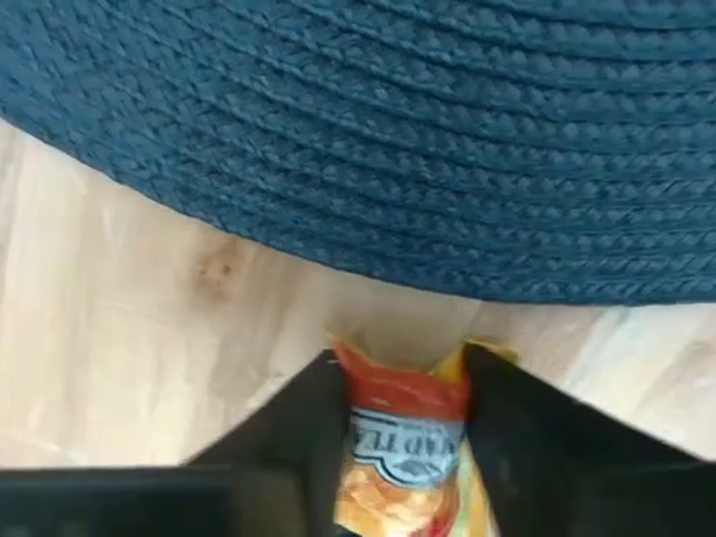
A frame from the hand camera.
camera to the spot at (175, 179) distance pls Estimated at 7.6 cm.
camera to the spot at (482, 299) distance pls Estimated at 8.4 cm.
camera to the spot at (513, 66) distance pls Estimated at 7.1 cm.
